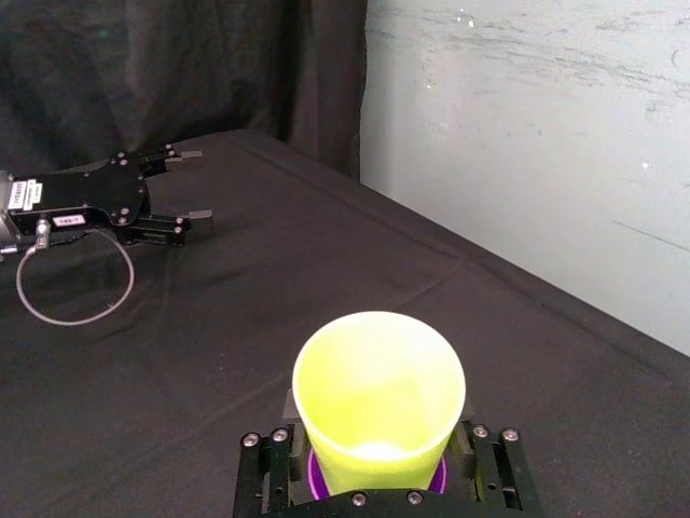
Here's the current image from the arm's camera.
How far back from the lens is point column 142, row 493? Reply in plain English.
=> The distance between the lens and point column 142, row 493 is 269 millimeters.
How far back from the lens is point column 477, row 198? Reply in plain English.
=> The distance between the lens and point column 477, row 198 is 806 millimeters.
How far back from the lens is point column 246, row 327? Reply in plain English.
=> The distance between the lens and point column 246, row 327 is 389 millimeters.
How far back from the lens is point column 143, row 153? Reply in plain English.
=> The distance between the lens and point column 143, row 153 is 385 millimeters.
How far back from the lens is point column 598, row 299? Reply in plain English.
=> The distance between the lens and point column 598, row 299 is 672 millimeters.
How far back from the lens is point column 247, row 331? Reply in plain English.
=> The distance between the lens and point column 247, row 331 is 385 millimeters.
